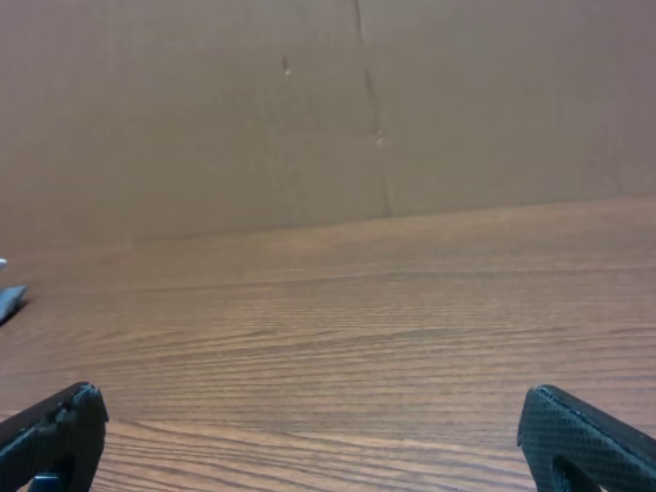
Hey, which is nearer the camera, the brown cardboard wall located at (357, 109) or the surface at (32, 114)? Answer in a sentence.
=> Looking at the brown cardboard wall located at (357, 109) and the surface at (32, 114), what sits nearer the lens is the brown cardboard wall located at (357, 109).
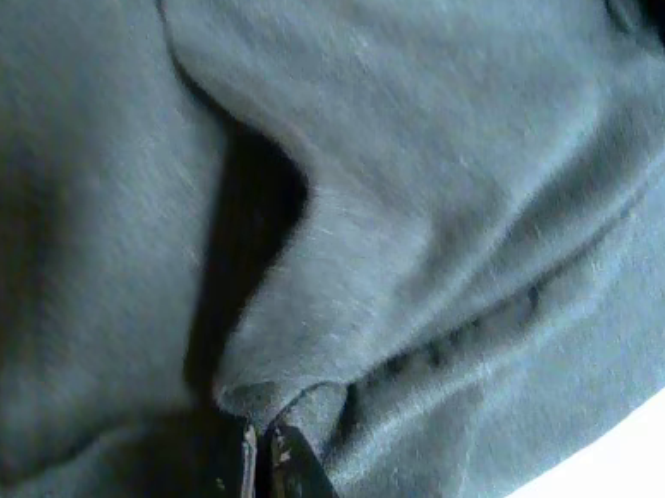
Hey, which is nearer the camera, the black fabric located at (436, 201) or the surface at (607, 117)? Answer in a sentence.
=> Looking at the black fabric located at (436, 201) and the surface at (607, 117), what sits nearer the lens is the black fabric located at (436, 201).
